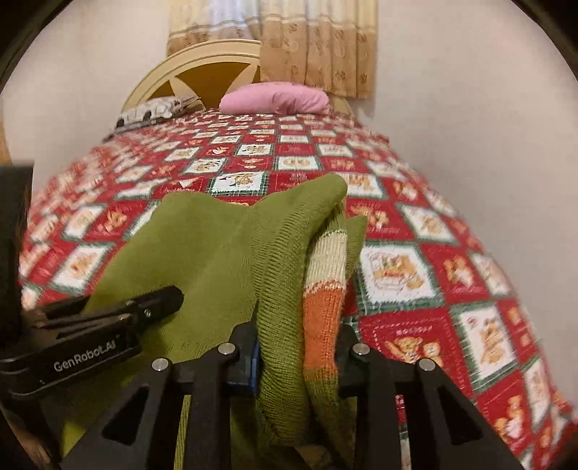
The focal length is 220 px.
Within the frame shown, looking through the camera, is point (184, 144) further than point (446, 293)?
Yes

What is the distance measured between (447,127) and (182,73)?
1919 mm

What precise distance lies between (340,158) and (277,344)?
0.437 metres

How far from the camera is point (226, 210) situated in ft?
0.645

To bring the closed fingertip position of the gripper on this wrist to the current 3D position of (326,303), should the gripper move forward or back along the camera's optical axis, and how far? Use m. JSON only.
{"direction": "back", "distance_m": 0.039}

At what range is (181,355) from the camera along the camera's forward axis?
111 mm

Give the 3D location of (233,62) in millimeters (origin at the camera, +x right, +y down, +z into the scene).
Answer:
(-384, -1262, 1059)

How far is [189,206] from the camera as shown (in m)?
0.197

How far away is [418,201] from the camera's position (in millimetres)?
328

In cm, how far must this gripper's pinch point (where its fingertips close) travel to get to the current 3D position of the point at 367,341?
6.7

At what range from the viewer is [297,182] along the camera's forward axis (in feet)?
1.073

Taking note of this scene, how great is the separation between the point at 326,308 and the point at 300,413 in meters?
0.045

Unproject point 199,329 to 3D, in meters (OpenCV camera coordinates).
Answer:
(-0.056, 0.049, 0.122)

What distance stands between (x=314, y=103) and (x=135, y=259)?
3.482 ft

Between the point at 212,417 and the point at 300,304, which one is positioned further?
the point at 300,304

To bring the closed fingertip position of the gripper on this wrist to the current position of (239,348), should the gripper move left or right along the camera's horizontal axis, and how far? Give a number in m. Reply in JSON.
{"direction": "left", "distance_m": 0.021}

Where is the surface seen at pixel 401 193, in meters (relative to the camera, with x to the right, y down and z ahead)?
(0.190, -0.096, 0.337)

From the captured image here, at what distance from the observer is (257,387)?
6.6cm

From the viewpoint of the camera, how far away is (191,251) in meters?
0.169

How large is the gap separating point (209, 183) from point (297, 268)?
0.280 meters

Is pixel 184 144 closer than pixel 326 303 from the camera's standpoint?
No

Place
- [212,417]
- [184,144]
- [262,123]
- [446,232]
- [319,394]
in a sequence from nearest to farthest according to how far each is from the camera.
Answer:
[212,417] → [319,394] → [446,232] → [184,144] → [262,123]

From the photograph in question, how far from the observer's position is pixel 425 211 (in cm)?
30.5

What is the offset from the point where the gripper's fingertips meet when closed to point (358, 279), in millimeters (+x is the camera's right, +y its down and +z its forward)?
(60, -9, 64)

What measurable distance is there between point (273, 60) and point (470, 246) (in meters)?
1.520

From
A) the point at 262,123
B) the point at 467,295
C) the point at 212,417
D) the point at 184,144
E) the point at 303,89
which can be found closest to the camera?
the point at 212,417

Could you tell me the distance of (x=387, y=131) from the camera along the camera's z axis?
1449 mm
